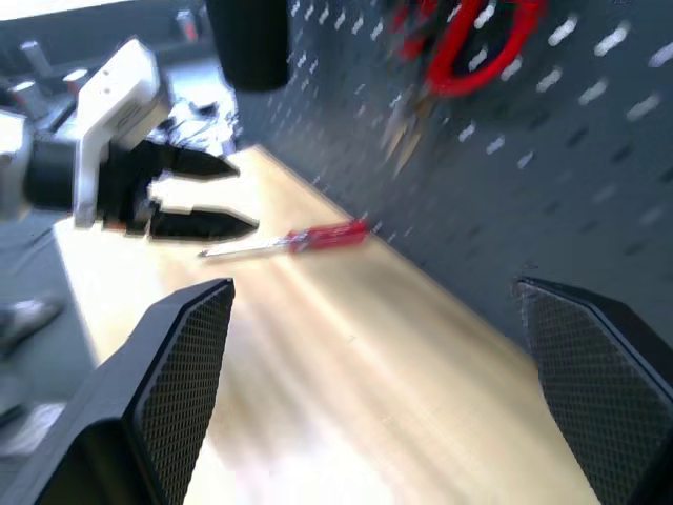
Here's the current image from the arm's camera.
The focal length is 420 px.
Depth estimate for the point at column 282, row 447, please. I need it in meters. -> Depth: 0.295 m.
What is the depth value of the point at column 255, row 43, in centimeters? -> 30.9 cm, roughly.
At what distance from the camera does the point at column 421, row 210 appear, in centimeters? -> It's about 34.8 cm away.
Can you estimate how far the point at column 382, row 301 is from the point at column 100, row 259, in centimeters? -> Roughly 32.1 cm.
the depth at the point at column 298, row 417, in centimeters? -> 31.1 cm from the camera.
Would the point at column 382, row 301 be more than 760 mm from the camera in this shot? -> nope
